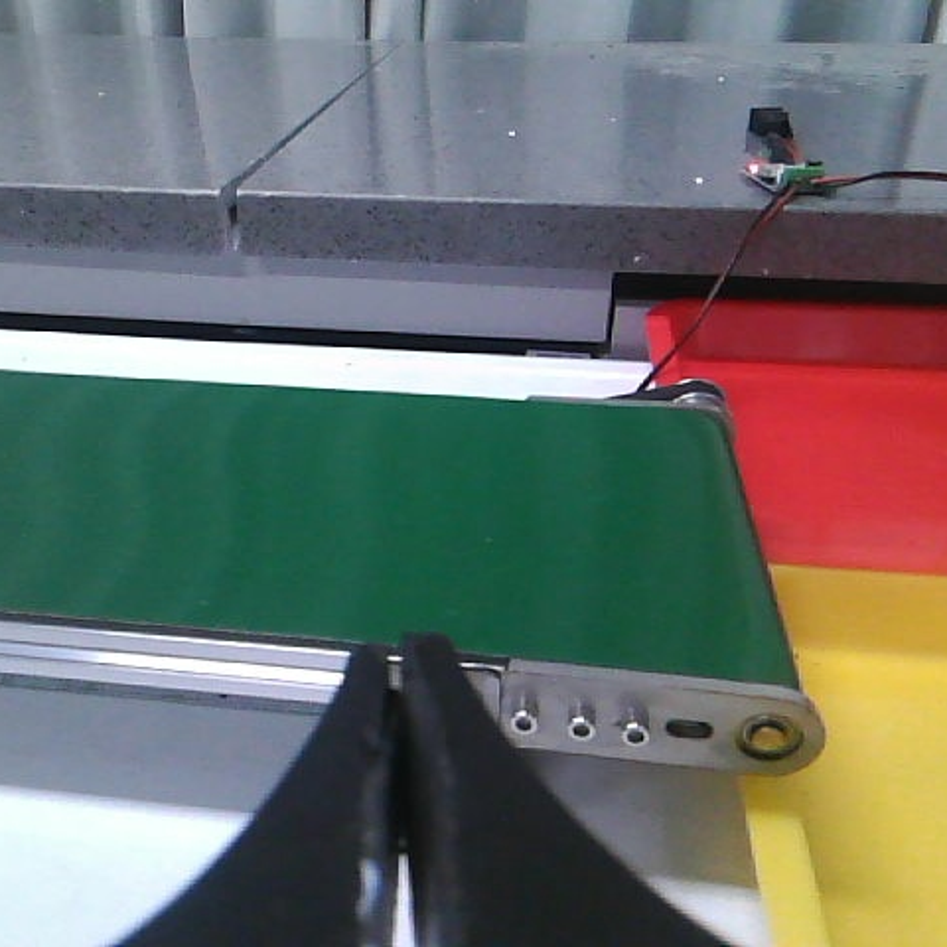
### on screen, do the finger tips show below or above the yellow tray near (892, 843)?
Above

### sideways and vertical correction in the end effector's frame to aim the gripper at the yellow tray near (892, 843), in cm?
Right: 14.1 cm; down: 13.1 cm

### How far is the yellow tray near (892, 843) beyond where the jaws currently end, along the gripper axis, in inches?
About 4.8 in

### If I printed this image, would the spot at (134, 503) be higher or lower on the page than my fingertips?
Higher

